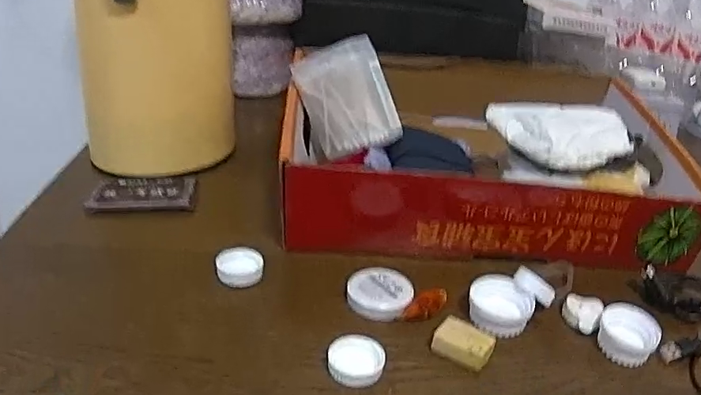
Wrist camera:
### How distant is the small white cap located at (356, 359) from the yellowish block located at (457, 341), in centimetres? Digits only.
5.9

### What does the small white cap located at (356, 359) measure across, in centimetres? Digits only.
3.0

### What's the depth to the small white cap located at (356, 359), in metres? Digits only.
0.303

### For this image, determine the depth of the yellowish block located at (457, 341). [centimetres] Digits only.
31.1

